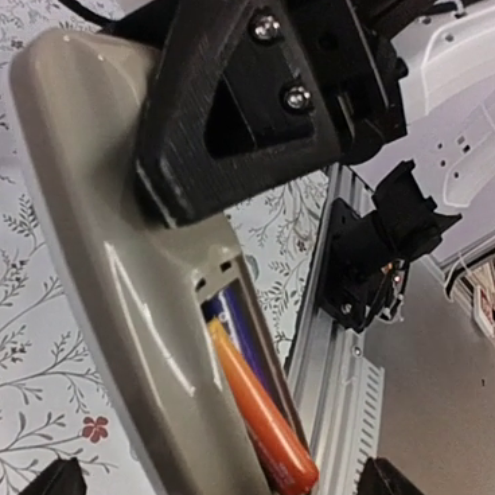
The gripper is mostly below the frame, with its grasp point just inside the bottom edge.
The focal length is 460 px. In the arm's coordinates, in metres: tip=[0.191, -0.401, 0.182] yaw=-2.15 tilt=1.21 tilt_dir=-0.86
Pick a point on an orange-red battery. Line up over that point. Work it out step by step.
Orange-red battery: at (257, 405)
Spot straight below the gripper: (221, 487)
Error right in the image ≈ -0.003 m
Error up in the image ≈ 0.015 m
Image right, in the arm's axes = (cos(yaw), sin(yaw)) = (cos(-2.15), sin(-2.15)) = (-0.547, -0.837)
Image up, in the arm's axes = (-sin(yaw), cos(yaw)) = (0.837, -0.547)
Move = error right * image right + error up * image up = -0.003 * (-0.547, -0.837) + 0.015 * (0.837, -0.547) = (0.014, -0.006) m
New position = tip + move = (0.191, -0.401) + (0.014, -0.006) = (0.205, -0.407) m
Length of the move = sqrt(0.014^2 + (-0.006)^2) = 0.015 m
Lined up before moving (within 0.02 m)? 0.015 < 0.02, so yes
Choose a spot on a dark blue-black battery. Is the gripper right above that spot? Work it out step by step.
Dark blue-black battery: at (232, 320)
Spot straight below the gripper: (221, 487)
Error right in the image ≈ -0.011 m, ignoring height (the point only appears right of the landing spot because of the viewpoint)
Error up in the image ≈ 0.033 m
Image right, in the arm's axes = (cos(yaw), sin(yaw)) = (cos(-2.15), sin(-2.15)) = (-0.547, -0.837)
Image up, in the arm's axes = (-sin(yaw), cos(yaw)) = (0.837, -0.547)
Move = error right * image right + error up * image up = -0.011 * (-0.547, -0.837) + 0.033 * (0.837, -0.547) = (0.034, -0.009) m
New position = tip + move = (0.191, -0.401) + (0.034, -0.009) = (0.225, -0.410) m
Length of the move = sqrt(0.034^2 + (-0.009)^2) = 0.035 m
Lined up (within 0.02 m)? 0.035 >= 0.02, so no
